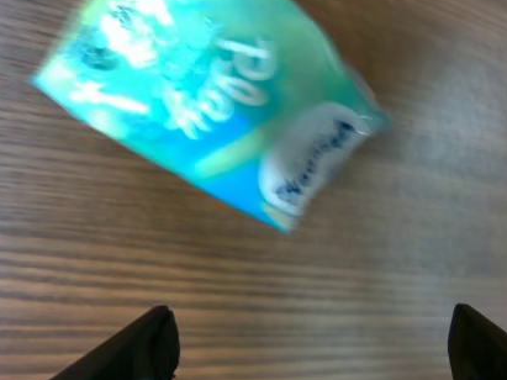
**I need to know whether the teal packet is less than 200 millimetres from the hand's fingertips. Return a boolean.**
True

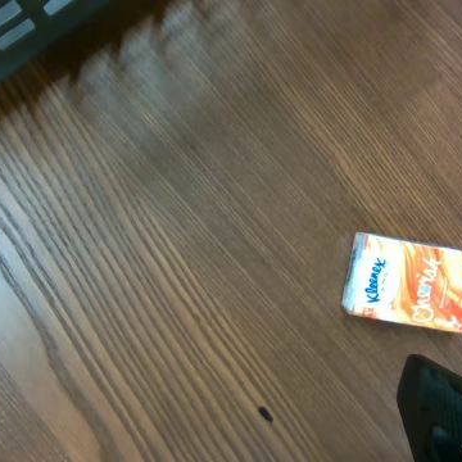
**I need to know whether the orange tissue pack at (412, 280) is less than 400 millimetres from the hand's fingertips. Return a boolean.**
True

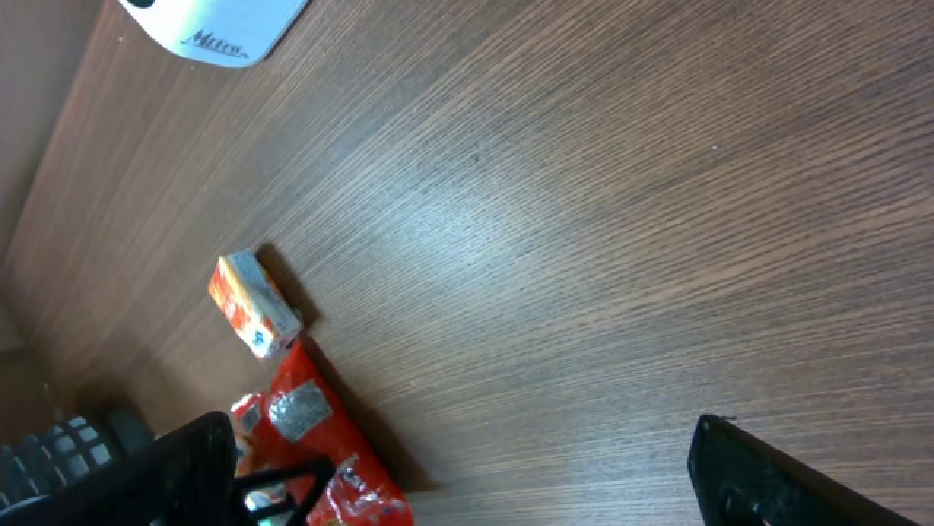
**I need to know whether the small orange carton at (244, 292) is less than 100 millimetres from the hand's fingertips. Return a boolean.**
False

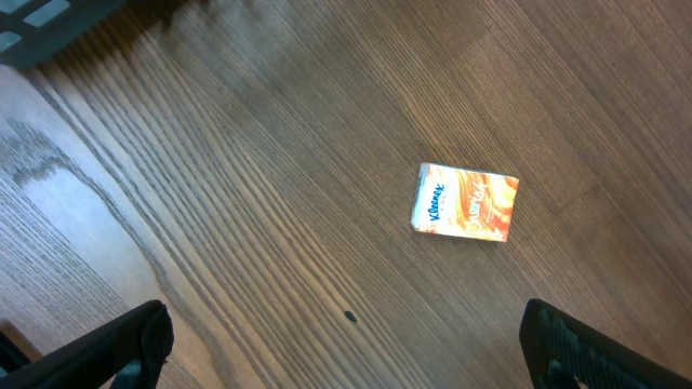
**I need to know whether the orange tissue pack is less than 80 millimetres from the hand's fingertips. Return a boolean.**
False

